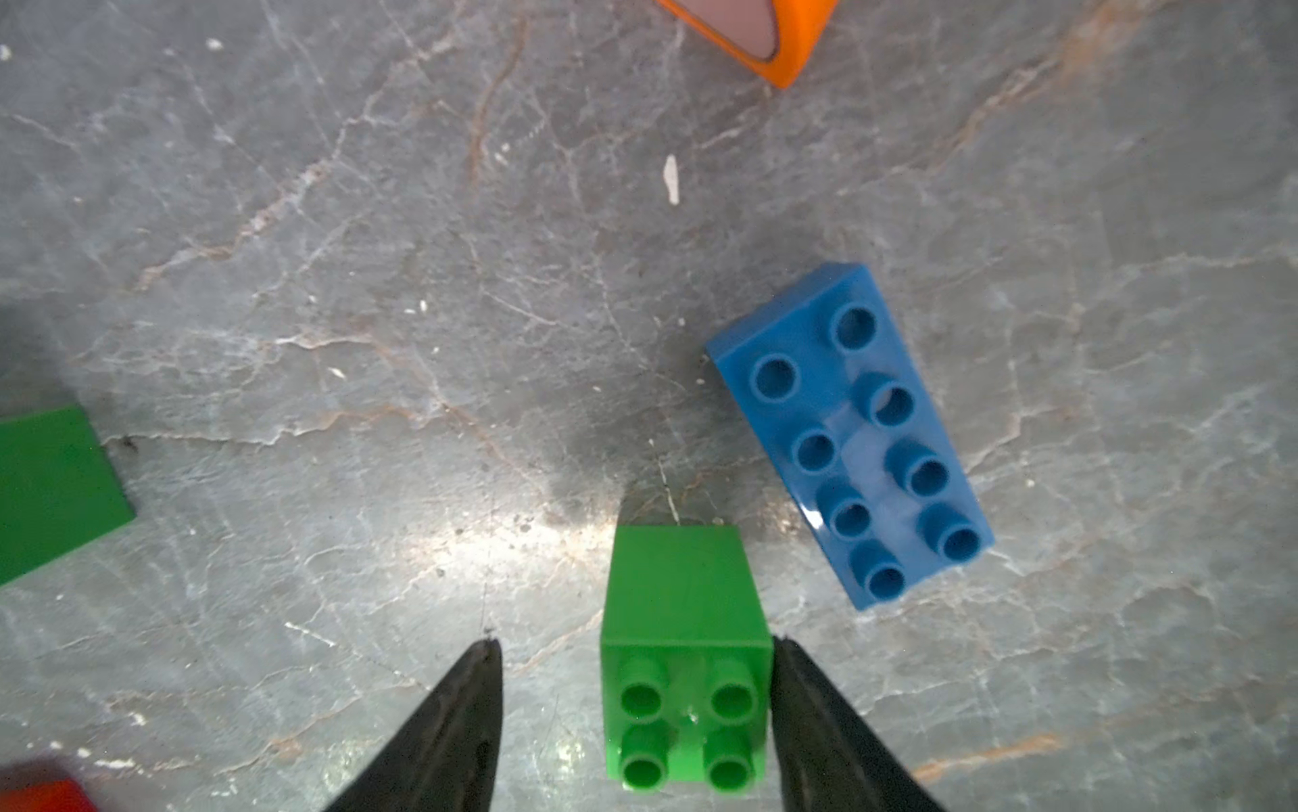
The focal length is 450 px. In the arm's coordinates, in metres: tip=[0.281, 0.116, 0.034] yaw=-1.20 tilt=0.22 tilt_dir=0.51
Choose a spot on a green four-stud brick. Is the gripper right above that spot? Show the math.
Green four-stud brick: pixel (686, 633)
Going straight down, the gripper lands at: (639, 664)
Offset right in the image ≈ 0.009 m
Offset up in the image ≈ 0.012 m
Image right, in the arm's axes = (cos(yaw), sin(yaw)) = (cos(-1.20), sin(-1.20)) = (0.362, -0.932)
Image up, in the arm's axes = (-sin(yaw), cos(yaw)) = (0.932, 0.362)
Move = offset right * image right + offset up * image up = 0.009 * (0.362, -0.932) + 0.012 * (0.932, 0.362) = (0.014, -0.004) m
Goal = tip + move = (0.281, 0.116) + (0.014, -0.004) = (0.295, 0.112) m
Length of the move = sqrt(0.014^2 + (-0.004)^2) = 0.015 m
Lined up (within 0.02 m)? 0.015 < 0.02, so yes
